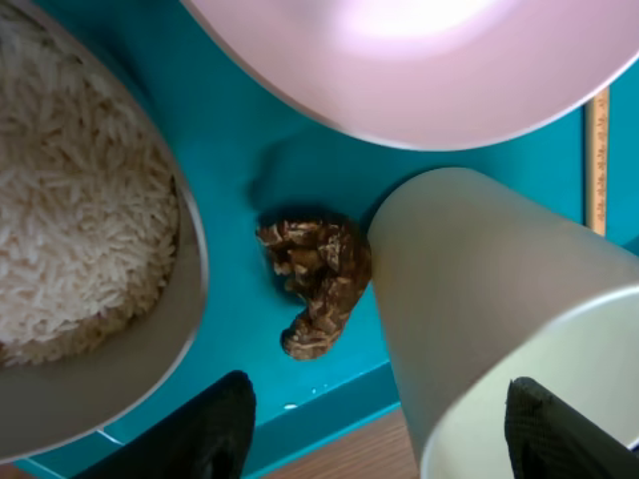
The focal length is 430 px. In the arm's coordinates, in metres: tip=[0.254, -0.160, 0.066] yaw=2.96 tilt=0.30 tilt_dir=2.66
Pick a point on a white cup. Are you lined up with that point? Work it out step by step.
White cup: pixel (515, 298)
Spot straight below the gripper: (341, 286)
Gap right in the picture ≈ 0.030 m
Gap up in the picture ≈ 0.022 m (measured in the arm's xy plane; from this camera angle, the point appears below the landing spot)
Picture right, in the arm's axes = (cos(yaw), sin(yaw)) = (cos(2.96), sin(2.96)) = (-0.984, 0.181)
Picture up, in the arm's axes = (-sin(yaw), cos(yaw)) = (-0.181, -0.984)
Move = gap right * picture right + gap up * picture up = 0.030 * (-0.984, 0.181) + 0.022 * (-0.181, -0.984) = (-0.034, -0.016) m
New position = tip + move = (0.254, -0.160) + (-0.034, -0.016) = (0.220, -0.176) m
Length of the move = sqrt((-0.034)^2 + (-0.016)^2) = 0.038 m
Lined up (within 0.02 m)? 0.038 >= 0.02, so no
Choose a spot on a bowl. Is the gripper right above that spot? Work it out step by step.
Bowl: pixel (29, 407)
Spot straight below the gripper: (341, 286)
Gap right in the picture ≈ -0.087 m
Gap up in the picture ≈ -0.020 m
Picture right, in the arm's axes = (cos(yaw), sin(yaw)) = (cos(2.96), sin(2.96)) = (-0.984, 0.181)
Picture up, in the arm's axes = (-sin(yaw), cos(yaw)) = (-0.181, -0.984)
Move = gap right * picture right + gap up * picture up = -0.087 * (-0.984, 0.181) + (-0.020) * (-0.181, -0.984) = (0.089, 0.004) m
New position = tip + move = (0.254, -0.160) + (0.089, 0.004) = (0.343, -0.156) m
Length of the move = sqrt(0.089^2 + 0.004^2) = 0.089 m
Lined up (within 0.02 m)? 0.089 >= 0.02, so no
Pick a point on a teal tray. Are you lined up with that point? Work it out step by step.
Teal tray: pixel (264, 160)
Spot straight below the gripper: (341, 286)
Gap right in the picture ≈ -0.017 m
Gap up in the picture ≈ 0.029 m
Picture right, in the arm's axes = (cos(yaw), sin(yaw)) = (cos(2.96), sin(2.96)) = (-0.984, 0.181)
Picture up, in the arm's axes = (-sin(yaw), cos(yaw)) = (-0.181, -0.984)
Move = gap right * picture right + gap up * picture up = -0.017 * (-0.984, 0.181) + 0.029 * (-0.181, -0.984) = (0.011, -0.032) m
New position = tip + move = (0.254, -0.160) + (0.011, -0.032) = (0.265, -0.192) m
Length of the move = sqrt(0.011^2 + (-0.032)^2) = 0.034 m
Lined up (within 0.02 m)? 0.034 >= 0.02, so no
